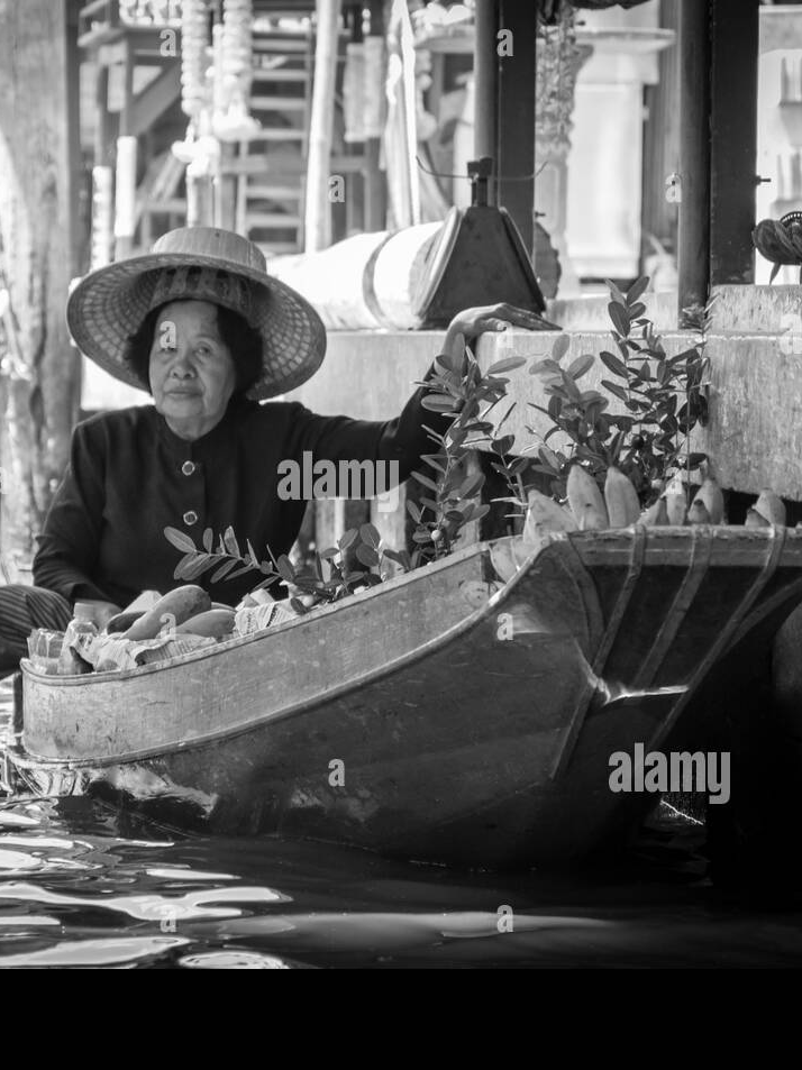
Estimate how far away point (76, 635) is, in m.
4.98
